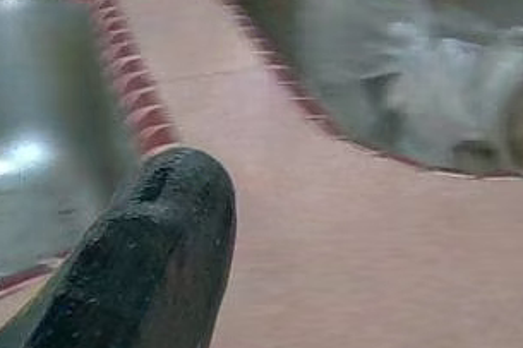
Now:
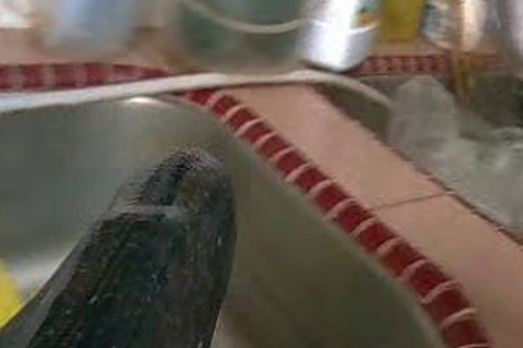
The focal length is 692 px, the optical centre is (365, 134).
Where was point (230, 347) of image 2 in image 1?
hidden
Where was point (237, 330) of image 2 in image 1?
hidden
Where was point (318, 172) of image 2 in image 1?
[132, 47]
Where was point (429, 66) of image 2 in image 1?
out of view
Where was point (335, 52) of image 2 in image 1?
out of view
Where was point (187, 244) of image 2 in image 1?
on the gripper
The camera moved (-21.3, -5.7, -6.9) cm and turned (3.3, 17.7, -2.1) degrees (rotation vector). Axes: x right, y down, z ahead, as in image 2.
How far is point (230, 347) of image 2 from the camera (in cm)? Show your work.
Same point in image 1: hidden, so can't triangulate
Depth by eye ≈ 43.8 cm
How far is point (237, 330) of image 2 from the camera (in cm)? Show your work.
Same point in image 1: hidden, so can't triangulate
Depth by eye ≈ 43.9 cm
